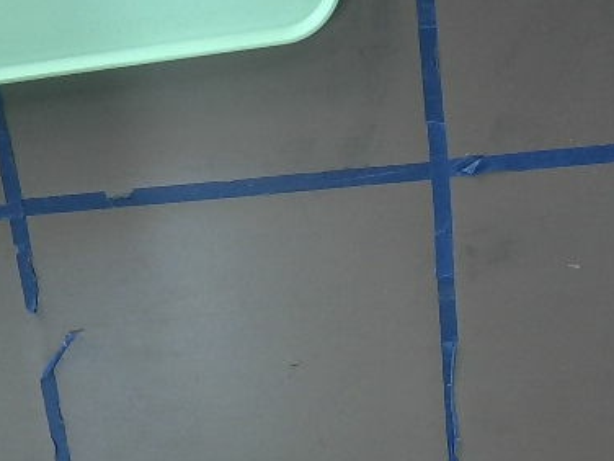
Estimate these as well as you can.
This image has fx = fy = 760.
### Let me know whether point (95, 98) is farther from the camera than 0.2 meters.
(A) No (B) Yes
B

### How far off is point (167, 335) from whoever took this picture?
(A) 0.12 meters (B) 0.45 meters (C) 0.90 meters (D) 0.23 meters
B

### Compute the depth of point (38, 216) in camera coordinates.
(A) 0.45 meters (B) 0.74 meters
A

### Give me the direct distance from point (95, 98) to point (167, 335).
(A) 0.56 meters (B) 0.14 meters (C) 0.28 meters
B

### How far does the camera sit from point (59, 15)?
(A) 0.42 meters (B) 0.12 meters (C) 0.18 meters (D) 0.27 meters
A

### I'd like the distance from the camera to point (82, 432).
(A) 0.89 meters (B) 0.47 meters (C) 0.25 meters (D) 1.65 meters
B

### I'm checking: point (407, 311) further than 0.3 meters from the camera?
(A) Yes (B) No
A

